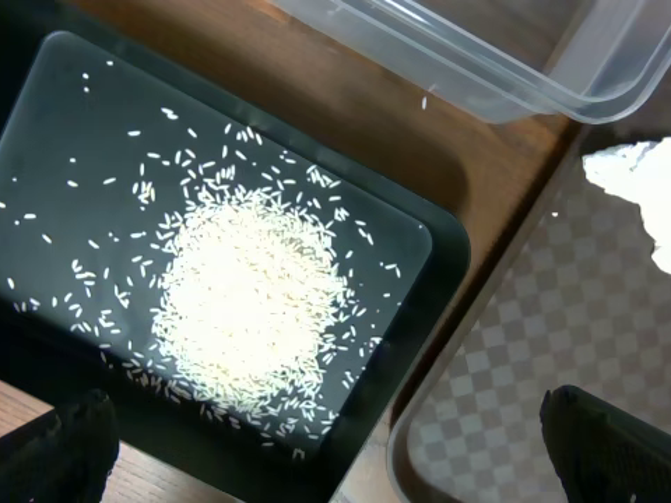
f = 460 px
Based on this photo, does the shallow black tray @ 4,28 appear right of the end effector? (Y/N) N
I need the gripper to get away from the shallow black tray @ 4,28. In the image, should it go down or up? down
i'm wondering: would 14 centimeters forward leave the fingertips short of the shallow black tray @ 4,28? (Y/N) Y
